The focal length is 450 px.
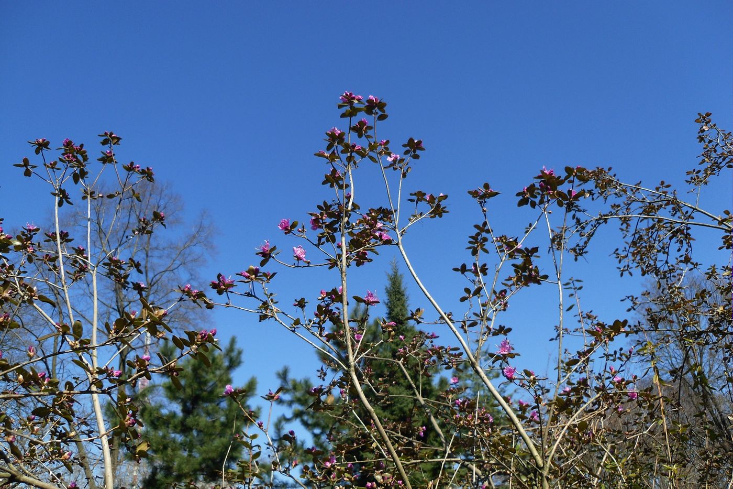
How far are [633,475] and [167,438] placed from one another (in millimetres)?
8363

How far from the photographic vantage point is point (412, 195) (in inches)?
109

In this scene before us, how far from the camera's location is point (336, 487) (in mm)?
2363

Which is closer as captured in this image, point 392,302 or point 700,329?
point 700,329

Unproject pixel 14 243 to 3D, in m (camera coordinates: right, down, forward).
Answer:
(-1.35, 0.00, 1.75)

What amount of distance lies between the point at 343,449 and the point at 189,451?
6.94 meters

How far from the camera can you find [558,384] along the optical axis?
201 centimetres

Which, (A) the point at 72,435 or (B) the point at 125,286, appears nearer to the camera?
(A) the point at 72,435

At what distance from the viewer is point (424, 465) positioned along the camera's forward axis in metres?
8.12

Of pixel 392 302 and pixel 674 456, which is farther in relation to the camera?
pixel 392 302

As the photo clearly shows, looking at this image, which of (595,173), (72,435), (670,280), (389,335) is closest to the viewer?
(72,435)

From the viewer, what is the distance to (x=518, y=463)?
2.67 m

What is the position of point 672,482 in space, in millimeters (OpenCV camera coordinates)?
(1668, 1296, 2480)

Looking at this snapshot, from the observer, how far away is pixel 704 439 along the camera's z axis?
12.0 feet

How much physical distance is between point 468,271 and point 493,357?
52cm

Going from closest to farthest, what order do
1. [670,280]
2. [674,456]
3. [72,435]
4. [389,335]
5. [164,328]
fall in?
[164,328], [72,435], [389,335], [674,456], [670,280]

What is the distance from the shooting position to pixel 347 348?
6.55 ft

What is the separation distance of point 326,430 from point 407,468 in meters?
7.77

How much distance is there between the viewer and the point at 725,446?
304 cm

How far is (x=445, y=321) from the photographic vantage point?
2109 mm

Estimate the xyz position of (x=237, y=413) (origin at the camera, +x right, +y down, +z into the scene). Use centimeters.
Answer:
(-247, 324, 872)

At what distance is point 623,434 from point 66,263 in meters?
4.27

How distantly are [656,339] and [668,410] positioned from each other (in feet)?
3.34
